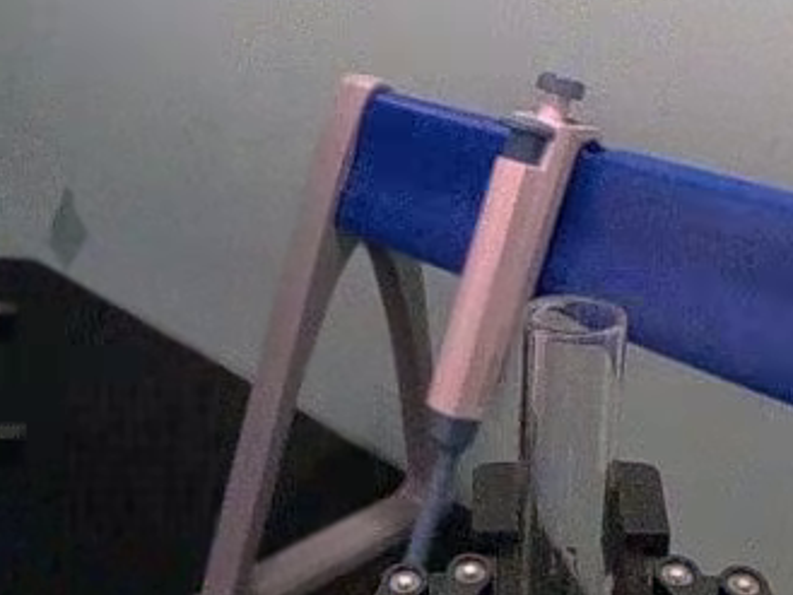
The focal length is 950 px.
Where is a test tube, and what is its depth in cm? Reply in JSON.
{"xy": [567, 425], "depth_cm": 14.1}
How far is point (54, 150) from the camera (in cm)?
87.0
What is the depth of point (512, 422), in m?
0.565
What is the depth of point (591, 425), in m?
0.141
